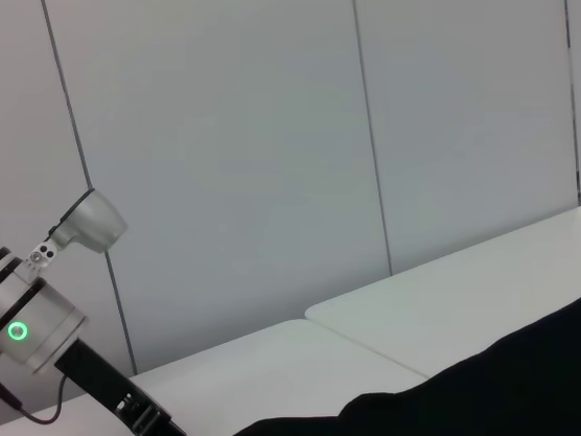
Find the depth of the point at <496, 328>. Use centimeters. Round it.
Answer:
71 cm or so.
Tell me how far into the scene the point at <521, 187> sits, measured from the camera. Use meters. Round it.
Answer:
I'd say 1.07 m.
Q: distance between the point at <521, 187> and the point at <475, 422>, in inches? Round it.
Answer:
My estimate is 25 in.
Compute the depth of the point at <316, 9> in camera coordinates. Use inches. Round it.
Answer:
It's about 34 in away.
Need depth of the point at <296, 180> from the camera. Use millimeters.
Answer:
Approximately 885 mm.
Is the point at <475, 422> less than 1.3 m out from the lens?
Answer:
Yes
